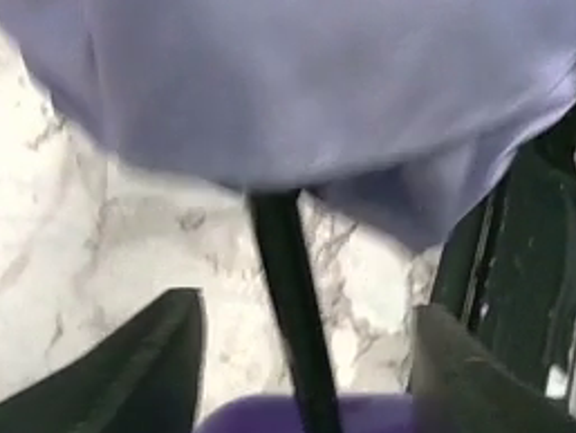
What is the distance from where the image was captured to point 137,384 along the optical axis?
0.101m

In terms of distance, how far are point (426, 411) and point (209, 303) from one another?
28.0 cm

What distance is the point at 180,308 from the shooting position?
136 millimetres

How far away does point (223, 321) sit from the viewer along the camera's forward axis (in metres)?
0.386

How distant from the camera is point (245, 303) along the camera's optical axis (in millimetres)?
392

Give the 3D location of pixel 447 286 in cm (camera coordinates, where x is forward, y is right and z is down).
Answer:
(43.7, 8.0, 3.5)

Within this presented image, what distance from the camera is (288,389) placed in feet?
1.273

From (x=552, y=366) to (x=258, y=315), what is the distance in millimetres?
163

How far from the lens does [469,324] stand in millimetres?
437

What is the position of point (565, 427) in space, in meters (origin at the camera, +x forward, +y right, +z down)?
(0.090, 0.029, 0.022)

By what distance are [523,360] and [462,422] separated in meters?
0.370

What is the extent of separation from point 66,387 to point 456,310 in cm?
35.4

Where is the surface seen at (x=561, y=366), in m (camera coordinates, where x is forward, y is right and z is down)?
(0.449, 0.143, 0.078)

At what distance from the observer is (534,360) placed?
17.50 inches

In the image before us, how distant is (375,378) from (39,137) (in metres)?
0.184

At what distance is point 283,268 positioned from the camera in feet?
0.391

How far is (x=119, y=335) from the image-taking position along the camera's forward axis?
122 mm
